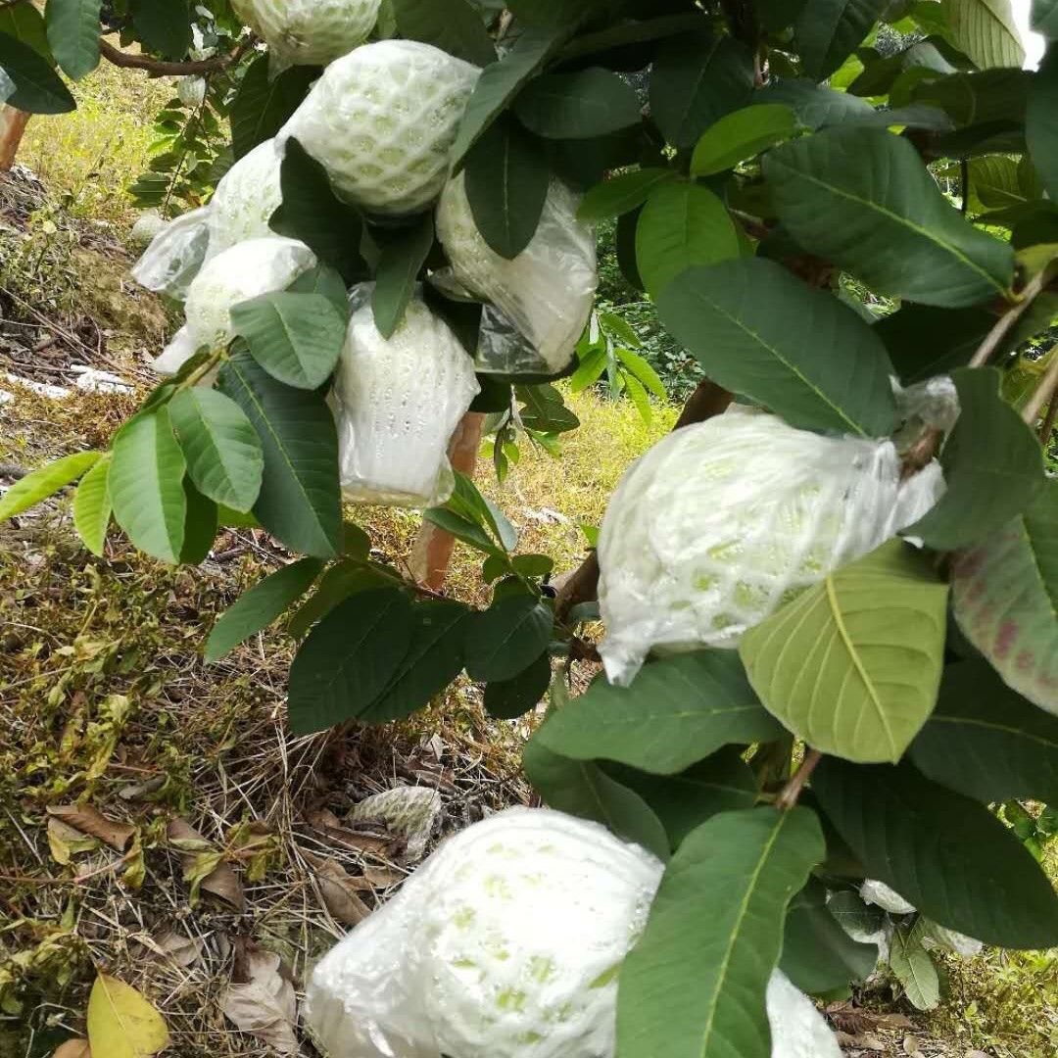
the white foam net wrapping located at 739,528_width: 0.084 m
the white foam net wrapping located at 739,528 max extent: 0.137 m
Distance (the white foam net wrapping located at 739,528, the brown branch located at 589,567): 0.281 m
